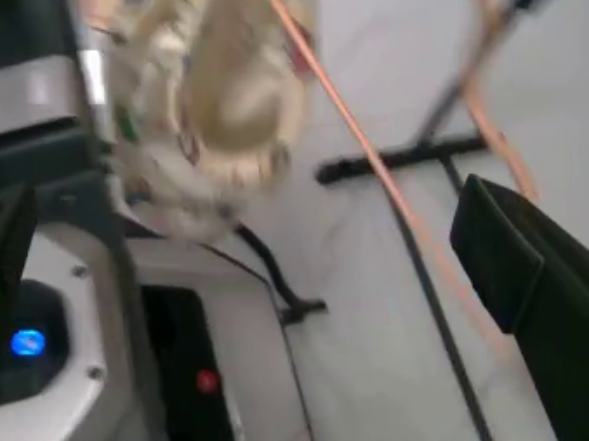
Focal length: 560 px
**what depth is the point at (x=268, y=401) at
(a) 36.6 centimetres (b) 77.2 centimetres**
b

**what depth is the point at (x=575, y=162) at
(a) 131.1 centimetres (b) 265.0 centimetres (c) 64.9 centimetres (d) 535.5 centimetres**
a

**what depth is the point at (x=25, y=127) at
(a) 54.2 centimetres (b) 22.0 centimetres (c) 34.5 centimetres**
c

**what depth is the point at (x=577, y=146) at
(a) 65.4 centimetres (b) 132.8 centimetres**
b

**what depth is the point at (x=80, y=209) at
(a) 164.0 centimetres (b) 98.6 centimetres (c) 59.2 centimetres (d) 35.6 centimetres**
d

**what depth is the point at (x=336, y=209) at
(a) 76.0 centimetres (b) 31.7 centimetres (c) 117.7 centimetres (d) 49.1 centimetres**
c

